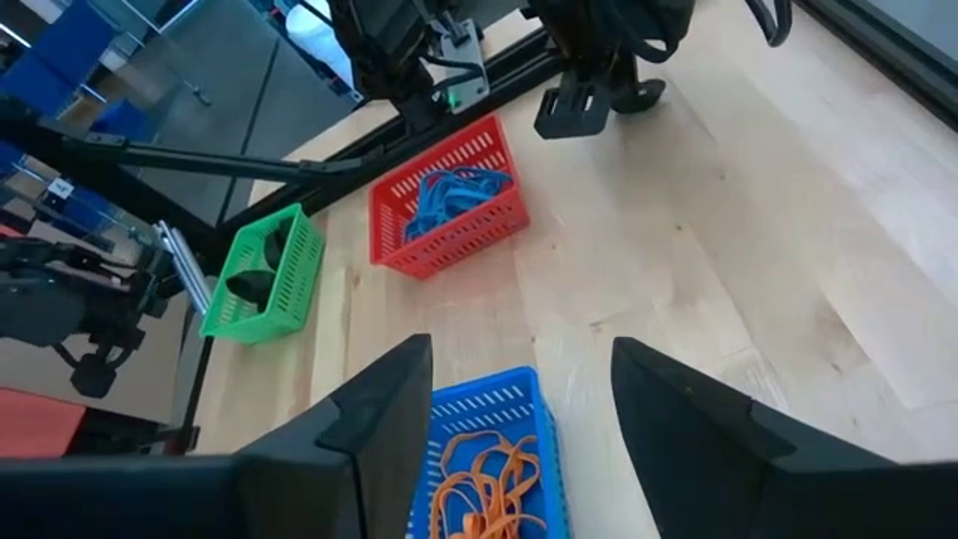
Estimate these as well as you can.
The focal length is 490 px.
sideways move needed to align with the red basket at (473, 148) in millimetres? A rough figure will do. Say it as you would aloud. Answer: eighteen millimetres to the left
Along the tool's pointing axis, how far past the tip is the red basket at (473, 148) in millimetres? A rough figure will do. Say it as you would aloud. Answer: four hundred millimetres
Please report the up or down distance, in the wrist camera image, between the gripper's pointing line and the red basket at (473, 148). Report lengths in millimetres. A rough figure will do. Say it as you would aloud. Answer: three millimetres up
What's the approach distance from the fingertips to the blue basket at (497, 403) in millimetres? A rough figure will do. Say it as you would aloud. Answer: one hundred eighty-one millimetres
